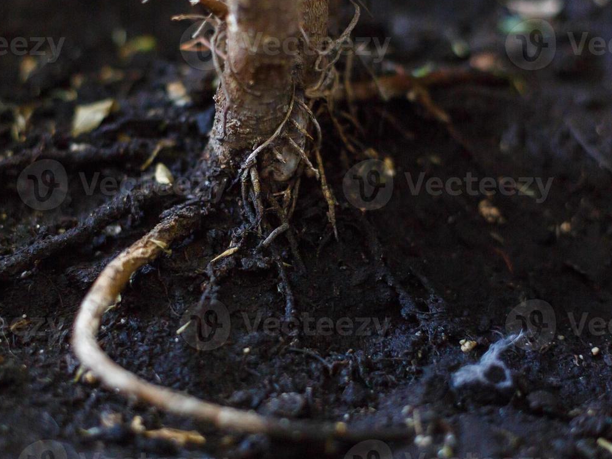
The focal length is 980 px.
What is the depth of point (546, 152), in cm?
52.4
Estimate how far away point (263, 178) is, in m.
0.444
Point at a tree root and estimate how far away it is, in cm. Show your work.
Position in the image: (166, 395)
Opposite edges: (96, 279), (404, 436)
Apparent size = √((404 − 96)² + (436 − 279)²) = 346 px
Actual size ≈ 13.3 cm
Distance = focal length × actual size ÷ apparent size = 980 × 13.3 ÷ 346 = 37.7 cm
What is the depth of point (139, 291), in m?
0.436
